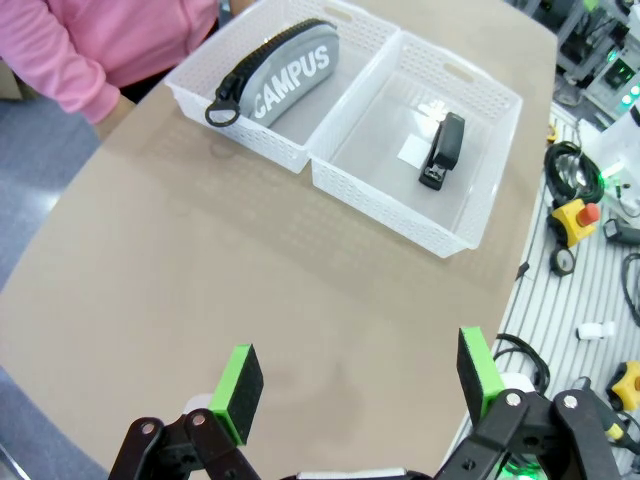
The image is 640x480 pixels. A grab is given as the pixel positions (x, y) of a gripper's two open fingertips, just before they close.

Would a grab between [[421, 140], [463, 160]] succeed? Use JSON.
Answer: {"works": true}

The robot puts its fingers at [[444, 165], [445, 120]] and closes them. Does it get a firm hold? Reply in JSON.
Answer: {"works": false, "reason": "finger_hits_object"}

